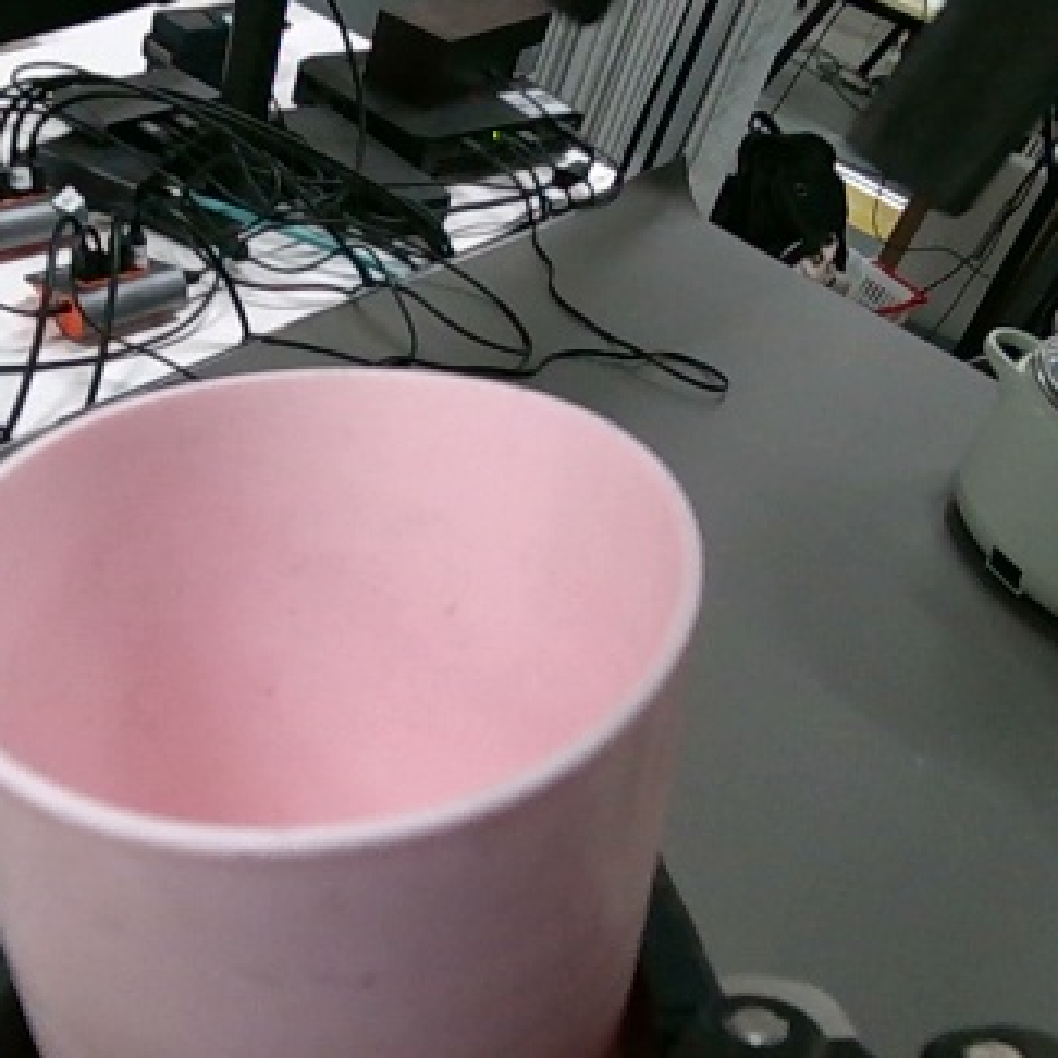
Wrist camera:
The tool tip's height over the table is 34 cm.
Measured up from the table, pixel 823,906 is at 0 cm.
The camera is 49 cm above the table.
